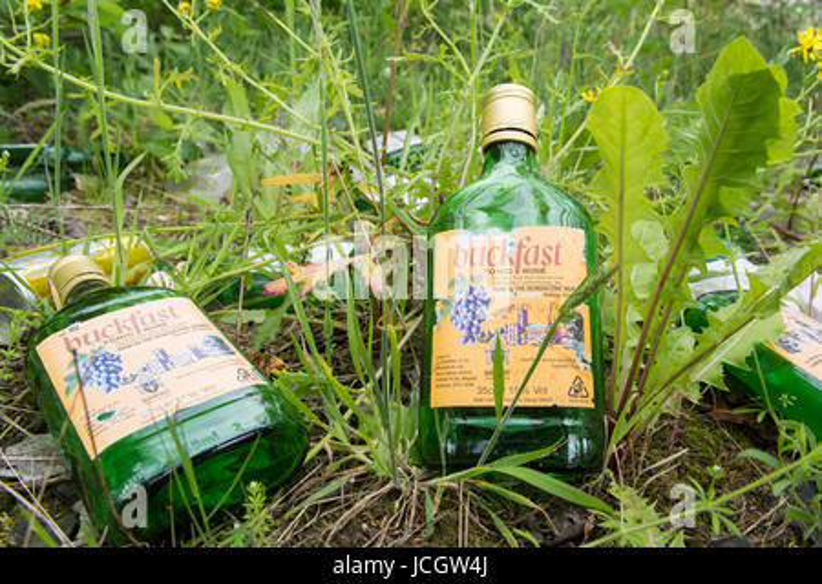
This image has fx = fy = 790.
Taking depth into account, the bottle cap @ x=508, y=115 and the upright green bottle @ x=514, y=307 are 0.099 m apart.
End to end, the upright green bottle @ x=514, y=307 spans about 0.174 m.
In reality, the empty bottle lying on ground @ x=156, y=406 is 0.092 m wide.
